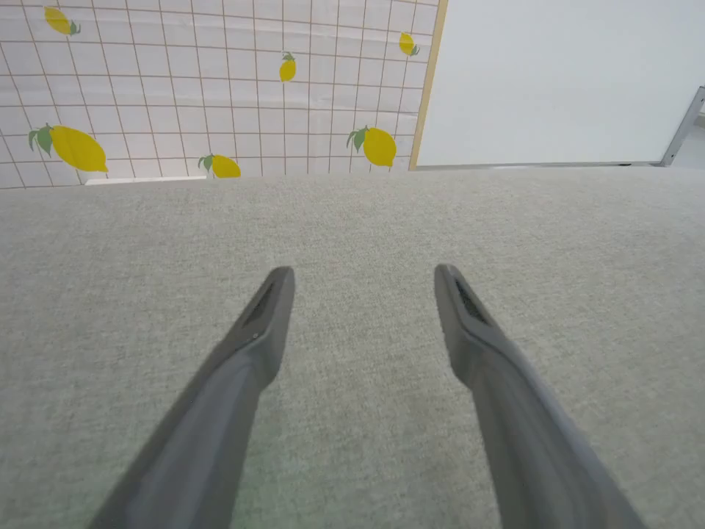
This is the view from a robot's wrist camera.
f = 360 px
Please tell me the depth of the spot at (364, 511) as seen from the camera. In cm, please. approx. 9.6 cm
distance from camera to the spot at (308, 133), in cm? approx. 75.2 cm
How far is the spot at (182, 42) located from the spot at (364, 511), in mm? approx. 732 mm
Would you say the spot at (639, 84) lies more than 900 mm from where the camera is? yep
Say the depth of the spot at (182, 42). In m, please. approx. 0.594 m
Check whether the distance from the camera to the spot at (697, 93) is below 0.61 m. nope
